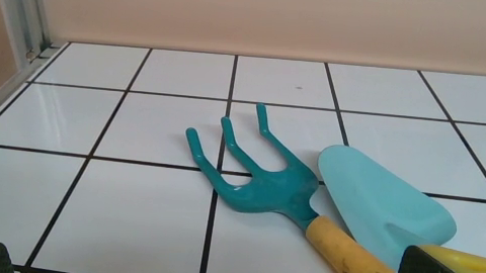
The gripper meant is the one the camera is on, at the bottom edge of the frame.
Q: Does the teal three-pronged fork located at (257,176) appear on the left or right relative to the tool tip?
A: I'd say right.
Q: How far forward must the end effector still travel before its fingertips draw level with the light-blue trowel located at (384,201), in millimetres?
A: 136mm.
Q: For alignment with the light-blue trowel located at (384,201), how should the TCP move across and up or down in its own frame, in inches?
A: Aligning the claw with the light-blue trowel located at (384,201) in the tool frame takes 4.6in right and 3.5in down.
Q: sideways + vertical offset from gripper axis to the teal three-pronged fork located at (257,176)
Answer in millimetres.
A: The sideways and vertical offset from the gripper's axis to the teal three-pronged fork located at (257,176) is 38mm right and 90mm down.
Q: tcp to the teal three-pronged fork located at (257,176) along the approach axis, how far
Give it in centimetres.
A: Something like 16.6cm.
